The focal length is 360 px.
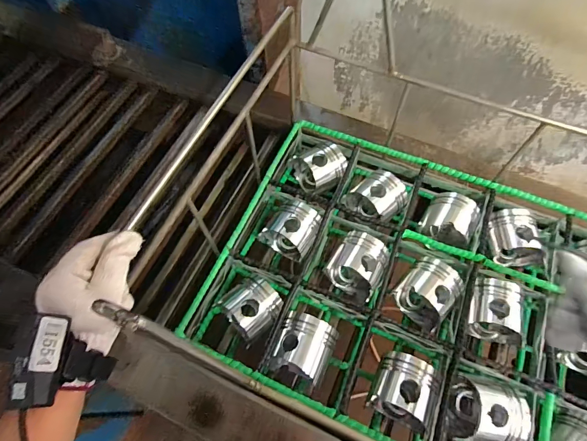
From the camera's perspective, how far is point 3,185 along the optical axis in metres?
0.860

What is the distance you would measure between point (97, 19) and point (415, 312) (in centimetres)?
97.2

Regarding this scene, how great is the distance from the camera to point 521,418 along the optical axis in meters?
0.493

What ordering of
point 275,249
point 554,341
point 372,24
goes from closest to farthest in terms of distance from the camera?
point 554,341 → point 275,249 → point 372,24

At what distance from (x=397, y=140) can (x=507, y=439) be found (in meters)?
0.556

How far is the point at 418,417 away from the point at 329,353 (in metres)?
0.147

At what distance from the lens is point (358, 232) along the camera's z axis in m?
0.648

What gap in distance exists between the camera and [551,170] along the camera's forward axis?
1253 mm

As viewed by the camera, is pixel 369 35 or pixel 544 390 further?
pixel 369 35

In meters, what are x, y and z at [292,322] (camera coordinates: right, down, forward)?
(-0.002, 0.163, 0.572)

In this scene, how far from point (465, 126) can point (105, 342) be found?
1.281 meters

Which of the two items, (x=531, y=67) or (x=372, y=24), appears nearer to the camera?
(x=531, y=67)

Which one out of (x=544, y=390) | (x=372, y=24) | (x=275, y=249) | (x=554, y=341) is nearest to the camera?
(x=554, y=341)

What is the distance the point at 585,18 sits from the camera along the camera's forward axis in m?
0.858

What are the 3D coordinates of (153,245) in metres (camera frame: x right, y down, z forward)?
(-0.290, 0.053, 0.741)

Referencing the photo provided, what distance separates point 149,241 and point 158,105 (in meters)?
0.403

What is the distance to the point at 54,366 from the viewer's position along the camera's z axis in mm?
287

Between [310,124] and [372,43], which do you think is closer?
[310,124]

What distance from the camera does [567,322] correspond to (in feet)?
1.451

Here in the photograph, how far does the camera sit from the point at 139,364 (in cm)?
58.2

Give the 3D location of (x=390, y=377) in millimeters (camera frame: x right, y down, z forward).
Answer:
(146, 237, 540)

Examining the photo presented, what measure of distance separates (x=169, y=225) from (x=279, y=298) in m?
0.323

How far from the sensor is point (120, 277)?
35.1cm
